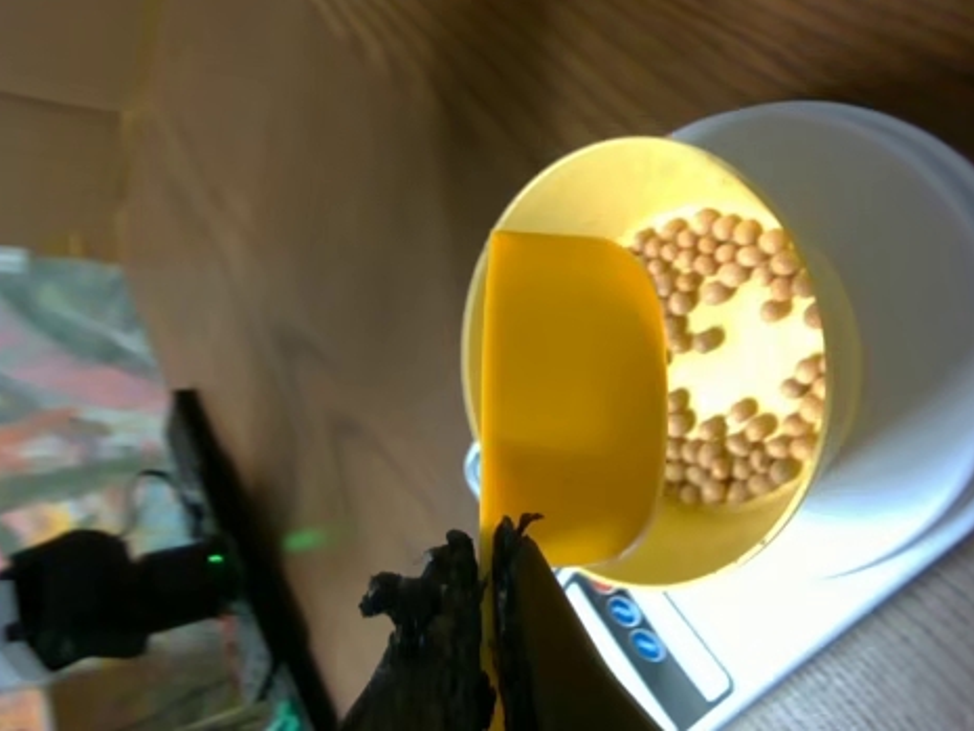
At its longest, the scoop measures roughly 5.8 cm.
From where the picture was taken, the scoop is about 11.7 cm away.
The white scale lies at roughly 16.4 cm from the camera.
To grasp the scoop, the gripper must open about 3.2 cm.
